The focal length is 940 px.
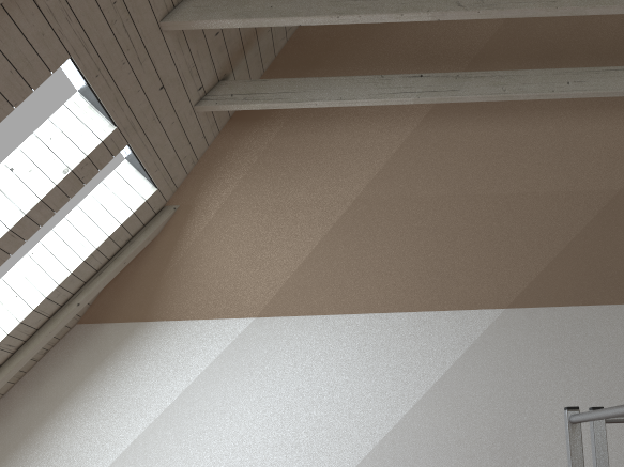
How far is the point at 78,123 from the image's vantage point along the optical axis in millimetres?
2804

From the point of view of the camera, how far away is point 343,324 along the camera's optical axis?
377 centimetres

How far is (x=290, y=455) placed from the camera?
144 inches

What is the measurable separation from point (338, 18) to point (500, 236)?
1.41 meters

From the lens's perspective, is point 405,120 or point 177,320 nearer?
point 405,120

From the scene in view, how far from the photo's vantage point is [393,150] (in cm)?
351

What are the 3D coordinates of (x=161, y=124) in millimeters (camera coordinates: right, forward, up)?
(-480, 3041, 345)

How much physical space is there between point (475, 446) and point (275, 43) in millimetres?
1712

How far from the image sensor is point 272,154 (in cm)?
352

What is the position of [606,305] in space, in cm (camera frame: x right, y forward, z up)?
(119, 376, -29)

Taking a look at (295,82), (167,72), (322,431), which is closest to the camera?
(167,72)

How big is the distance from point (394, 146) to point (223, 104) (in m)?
0.72

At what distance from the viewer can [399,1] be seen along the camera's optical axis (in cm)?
254

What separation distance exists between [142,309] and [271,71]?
1.10 meters

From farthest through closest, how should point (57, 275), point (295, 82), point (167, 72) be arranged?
1. point (57, 275)
2. point (295, 82)
3. point (167, 72)

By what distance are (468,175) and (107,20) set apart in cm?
165

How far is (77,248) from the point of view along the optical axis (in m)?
3.37

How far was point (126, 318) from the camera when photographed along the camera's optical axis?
379 cm

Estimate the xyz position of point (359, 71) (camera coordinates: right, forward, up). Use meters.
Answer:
(0.17, 3.40, 0.58)

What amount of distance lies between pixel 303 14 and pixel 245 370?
166cm

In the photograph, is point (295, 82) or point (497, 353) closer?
point (295, 82)

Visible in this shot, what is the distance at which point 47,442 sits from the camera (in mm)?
3689
